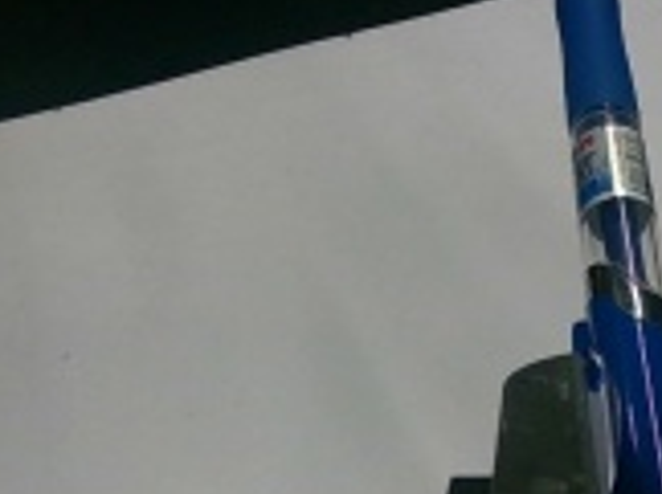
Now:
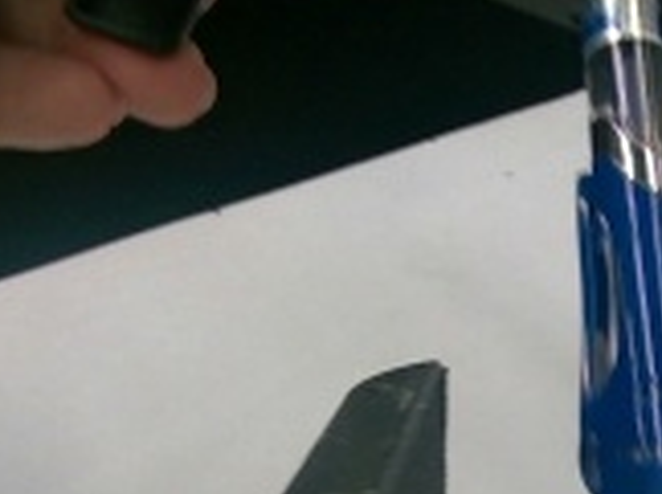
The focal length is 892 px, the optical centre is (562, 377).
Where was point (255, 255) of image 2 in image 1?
[389, 85]
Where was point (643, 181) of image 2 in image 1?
moved
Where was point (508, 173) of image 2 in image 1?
out of view
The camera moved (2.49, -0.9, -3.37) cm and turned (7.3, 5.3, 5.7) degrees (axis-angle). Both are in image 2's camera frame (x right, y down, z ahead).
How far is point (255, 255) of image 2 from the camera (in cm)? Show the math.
In image 1: (389, 85)
Lens distortion: small
Without the rotation = (389, 85) rotated by (-7.3, -5.3, -5.7) degrees = (286, 223)
Disparity in y = 223 - 255 = -32 px
Pixels from centre = 223 - 377 = -154 px
Depth = (focal length * move down - pixels from centre * move ahead) / disparity = (892 * (-0.9) - (-154) * (-3.37)) / (-32) = (-802.8 - 518.98) / (-32) = -1321.78 / (-32) = 41.3 cm
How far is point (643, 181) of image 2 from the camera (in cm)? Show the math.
In image 1: it moved, so can't triangulate
Depth by eye: about 11.7 cm
